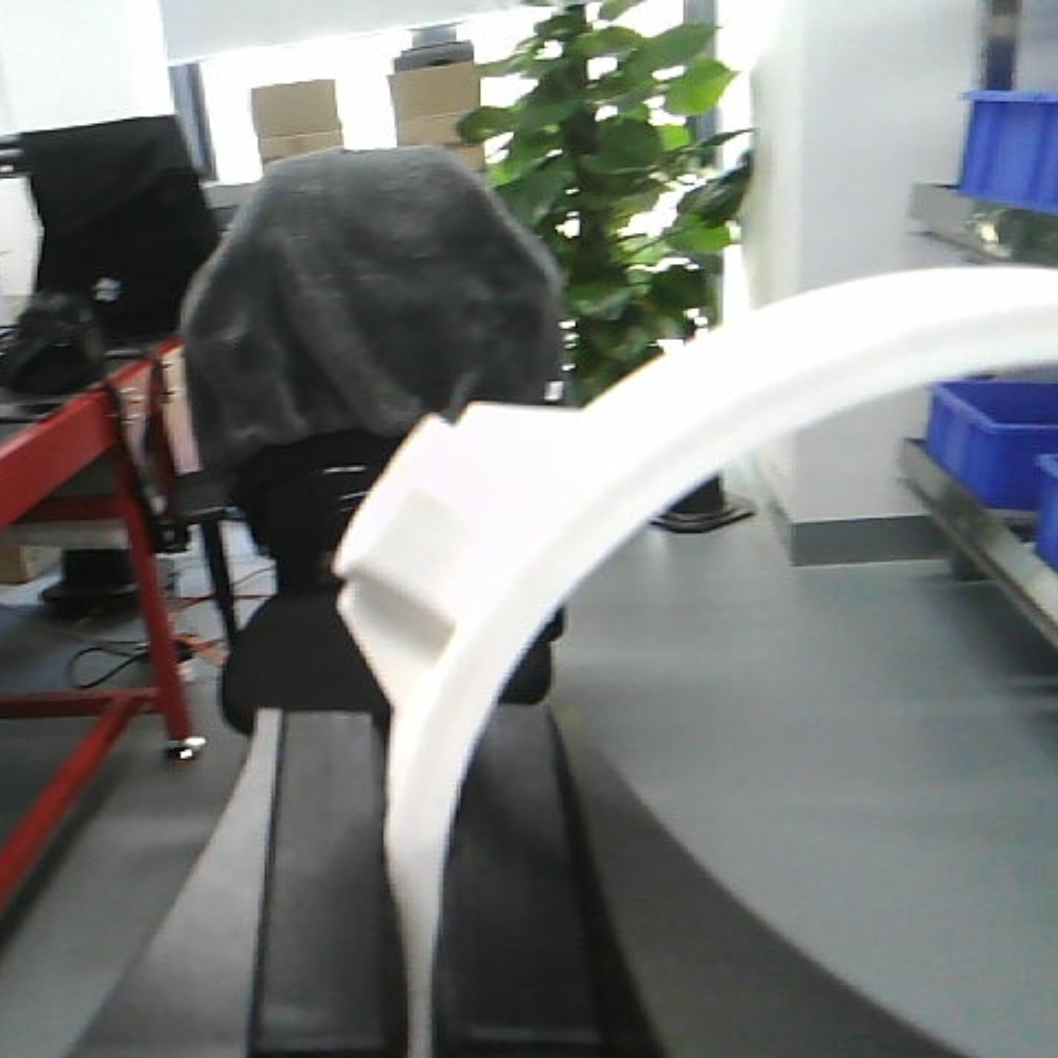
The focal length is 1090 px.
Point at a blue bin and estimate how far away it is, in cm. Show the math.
Location: (1043, 148)
Edges: (1038, 211), (1042, 94)
Apparent size = sqrt((1042 - 1038)^2 + (211 - 94)^2) = 117 px
True size ≈ 17.1 cm
Distance = focal length * true size / apparent size = 1090 * 17.1 / 117 = 159.3 cm
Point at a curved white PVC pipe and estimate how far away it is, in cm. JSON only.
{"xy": [494, 508], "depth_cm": 8.8}
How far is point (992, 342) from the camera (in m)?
0.079
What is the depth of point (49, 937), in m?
1.742
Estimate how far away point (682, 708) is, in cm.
213.3
